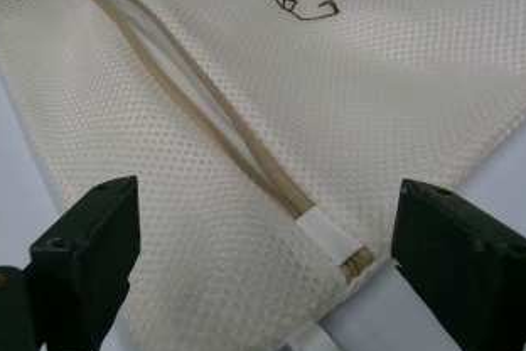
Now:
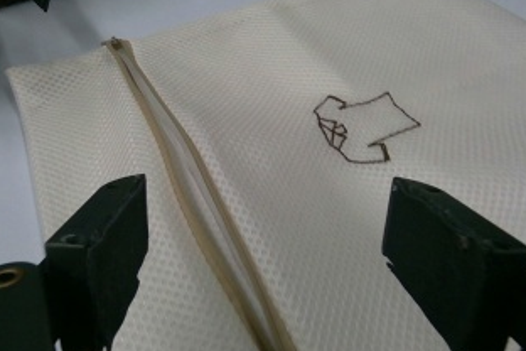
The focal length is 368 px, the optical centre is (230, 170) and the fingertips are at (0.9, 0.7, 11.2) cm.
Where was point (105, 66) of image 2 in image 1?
out of view
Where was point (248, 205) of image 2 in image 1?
[219, 61]
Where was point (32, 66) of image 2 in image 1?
out of view
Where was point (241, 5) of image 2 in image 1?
out of view
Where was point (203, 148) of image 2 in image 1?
[169, 21]
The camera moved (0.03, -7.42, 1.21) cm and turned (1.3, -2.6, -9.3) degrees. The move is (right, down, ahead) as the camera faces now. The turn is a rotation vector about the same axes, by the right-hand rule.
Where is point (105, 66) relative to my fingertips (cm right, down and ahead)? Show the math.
Same point in image 1: out of view, so can't triangulate
Estimated depth ≈ 25.5 cm
Right of the camera = (x − centre x) × depth ÷ focal length = (105 − 230) × 25.5 ÷ 368 = -8.7 cm
Down from the camera = (y − centre y) × depth ÷ focal length = (66 − 170) × 25.5 ÷ 368 = -7.2 cm
From the fingertips = (right, down, depth) − fingertips = (-8.7, -7.2, 25.5) − (0.9, 0.7, 11.2) = (-9.6, -7.9, 14.3) cm
Between the fingers? no
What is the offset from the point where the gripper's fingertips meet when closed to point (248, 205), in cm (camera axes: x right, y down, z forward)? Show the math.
Same point in image 1: (219, 61)
Lens distortion: small
With the camera's turn undone = (219, 61) rotated by (-1.3, 2.6, 9.3) degrees = (253, 71)
Shift in y = 71 − 205 = -134 px
Pixels from centre = 71 − 170 = -99 px
Depth = (focal length × move down − pixels from centre × move ahead) ÷ shift = (368 × (-7.42) − (-99) × 1.21) ÷ (-134) = (-2730.56 − (-119.79)) ÷ (-134) = -2610.77 ÷ (-134) = 19.5 cm
Right of the camera = (x − centre x) × depth ÷ focal length = (248 − 230) × 19.5 ÷ 368 = 1.0 cm
Down from the camera = (y − centre y) × depth ÷ focal length = (205 − 170) × 19.5 ÷ 368 = 1.9 cm
From the fingertips = (right, down, depth) − fingertips = (1.0, 1.9, 19.5) − (0.9, 0.7, 11.2) = (0.1, 1.2, 8.3) cm
Between the fingers? no
